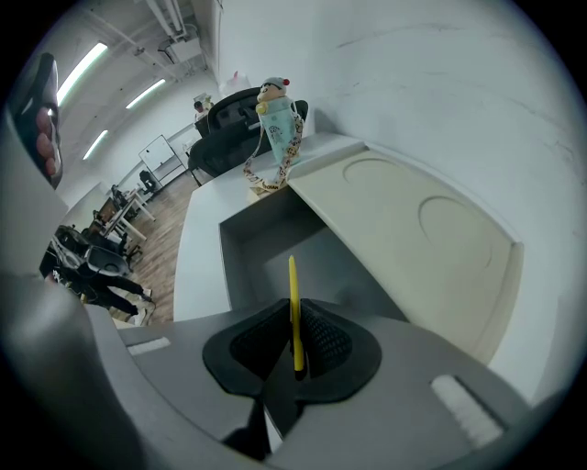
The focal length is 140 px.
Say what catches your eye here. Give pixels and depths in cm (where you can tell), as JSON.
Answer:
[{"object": "thin yellow stick", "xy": [294, 308]}, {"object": "open dark box", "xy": [294, 247], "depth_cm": 19.0}]

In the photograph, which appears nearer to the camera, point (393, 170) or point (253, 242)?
point (393, 170)

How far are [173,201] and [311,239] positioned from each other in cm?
455.5

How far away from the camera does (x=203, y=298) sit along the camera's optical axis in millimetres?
175

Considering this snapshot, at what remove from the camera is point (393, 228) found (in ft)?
0.325

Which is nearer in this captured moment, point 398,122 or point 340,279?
point 340,279

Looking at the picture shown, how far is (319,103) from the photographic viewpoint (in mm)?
435

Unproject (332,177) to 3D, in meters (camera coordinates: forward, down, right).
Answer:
(0.157, -0.065, 0.047)

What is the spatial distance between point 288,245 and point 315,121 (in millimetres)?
631

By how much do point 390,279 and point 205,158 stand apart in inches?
22.93

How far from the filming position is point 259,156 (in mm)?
489

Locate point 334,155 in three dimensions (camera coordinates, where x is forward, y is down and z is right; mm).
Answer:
(173, -105, 56)

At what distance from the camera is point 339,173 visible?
159mm

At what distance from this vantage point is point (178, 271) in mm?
222

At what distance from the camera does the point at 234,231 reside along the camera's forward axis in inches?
7.54

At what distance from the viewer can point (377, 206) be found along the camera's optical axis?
0.382 ft

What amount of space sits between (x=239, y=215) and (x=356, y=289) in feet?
0.557

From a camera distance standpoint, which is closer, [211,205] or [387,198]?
[387,198]
